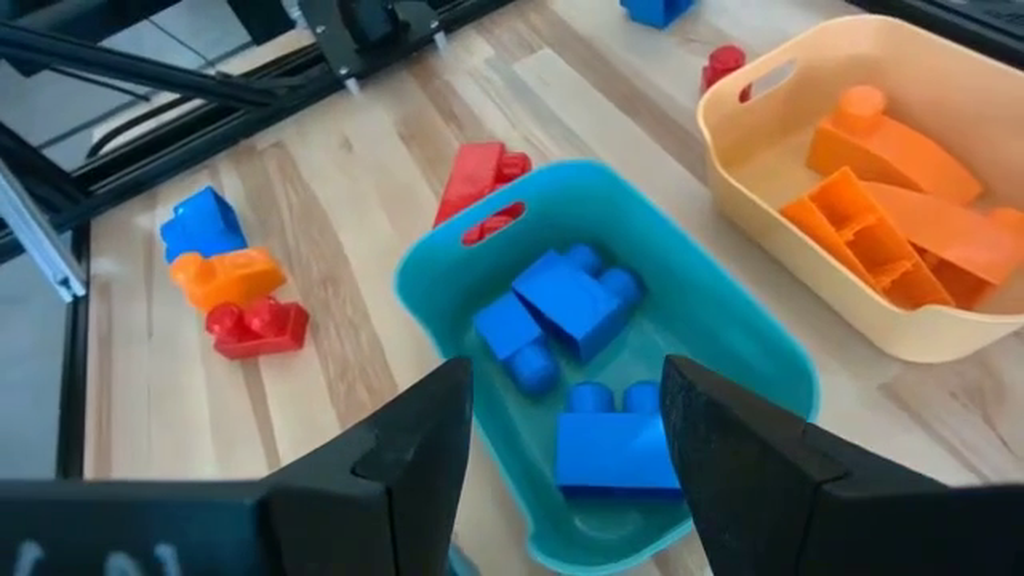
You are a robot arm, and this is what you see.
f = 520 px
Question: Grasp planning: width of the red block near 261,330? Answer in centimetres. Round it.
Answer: 4 cm.

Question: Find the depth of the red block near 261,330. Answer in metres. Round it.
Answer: 0.37 m.

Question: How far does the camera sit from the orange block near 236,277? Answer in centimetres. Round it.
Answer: 40 cm.

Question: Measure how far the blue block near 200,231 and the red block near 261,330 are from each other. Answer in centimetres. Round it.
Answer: 14 cm.

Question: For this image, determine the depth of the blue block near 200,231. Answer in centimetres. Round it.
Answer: 44 cm.

